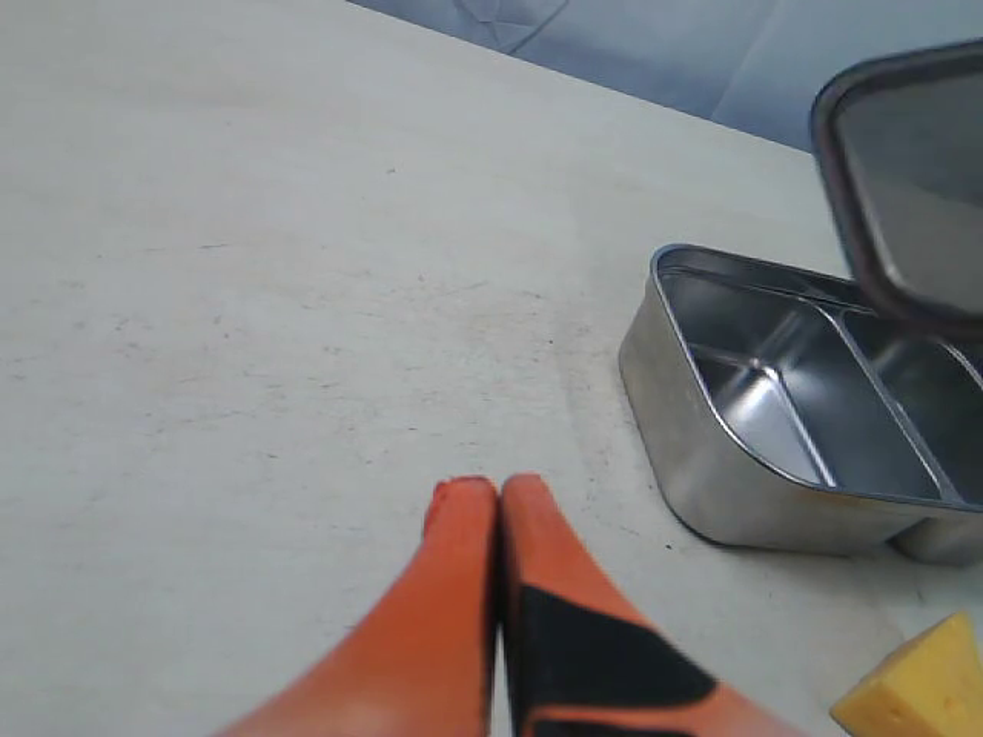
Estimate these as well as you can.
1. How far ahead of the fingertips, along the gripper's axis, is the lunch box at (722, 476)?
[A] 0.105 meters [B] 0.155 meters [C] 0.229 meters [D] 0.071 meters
B
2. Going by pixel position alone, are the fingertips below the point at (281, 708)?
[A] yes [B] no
B
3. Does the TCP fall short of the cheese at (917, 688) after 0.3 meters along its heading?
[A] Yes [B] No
B
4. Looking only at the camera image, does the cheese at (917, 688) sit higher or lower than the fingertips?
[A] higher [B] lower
B
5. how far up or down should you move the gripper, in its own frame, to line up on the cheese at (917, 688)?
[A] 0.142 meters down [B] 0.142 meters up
A
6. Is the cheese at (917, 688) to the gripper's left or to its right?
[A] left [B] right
B
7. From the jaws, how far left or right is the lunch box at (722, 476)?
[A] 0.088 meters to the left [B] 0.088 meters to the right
B
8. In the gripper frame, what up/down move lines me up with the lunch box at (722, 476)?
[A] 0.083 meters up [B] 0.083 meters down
B
